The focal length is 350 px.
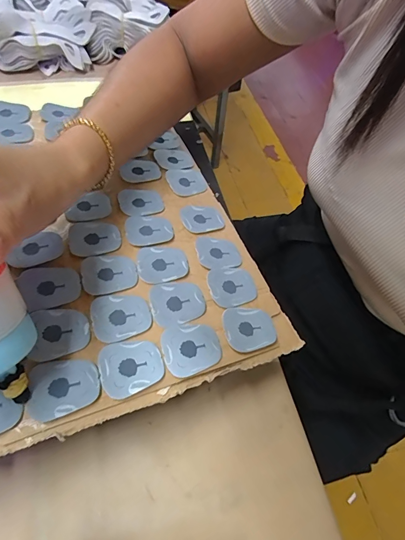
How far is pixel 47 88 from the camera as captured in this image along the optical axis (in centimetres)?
49.2

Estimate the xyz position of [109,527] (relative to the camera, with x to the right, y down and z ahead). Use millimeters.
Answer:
(-55, 154, 206)

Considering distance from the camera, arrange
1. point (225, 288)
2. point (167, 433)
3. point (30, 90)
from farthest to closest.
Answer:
point (30, 90) → point (225, 288) → point (167, 433)

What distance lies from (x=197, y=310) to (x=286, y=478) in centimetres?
12.6

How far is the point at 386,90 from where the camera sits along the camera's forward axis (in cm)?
20.3

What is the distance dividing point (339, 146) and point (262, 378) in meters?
0.18

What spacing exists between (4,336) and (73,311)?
7.2 centimetres

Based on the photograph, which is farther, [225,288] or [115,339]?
[225,288]

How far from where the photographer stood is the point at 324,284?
38.7 centimetres

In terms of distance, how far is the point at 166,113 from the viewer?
0.31 m

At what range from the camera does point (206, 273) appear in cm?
27.5

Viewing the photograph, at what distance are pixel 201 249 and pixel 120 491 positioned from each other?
179mm

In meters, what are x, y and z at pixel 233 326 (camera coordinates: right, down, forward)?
(0.022, 0.041, 0.249)

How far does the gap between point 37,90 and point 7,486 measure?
0.48m

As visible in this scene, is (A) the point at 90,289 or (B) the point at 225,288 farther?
(B) the point at 225,288

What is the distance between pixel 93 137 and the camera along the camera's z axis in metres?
0.24

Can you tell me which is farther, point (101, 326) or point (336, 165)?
point (336, 165)

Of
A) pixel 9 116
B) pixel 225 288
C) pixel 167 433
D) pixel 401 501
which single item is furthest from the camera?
pixel 401 501

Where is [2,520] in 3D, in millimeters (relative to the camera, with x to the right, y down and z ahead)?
(-119, 149, 205)

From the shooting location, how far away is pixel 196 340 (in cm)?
23.6

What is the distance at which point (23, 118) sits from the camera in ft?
1.15

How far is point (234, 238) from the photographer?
308 millimetres

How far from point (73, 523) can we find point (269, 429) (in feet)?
0.44
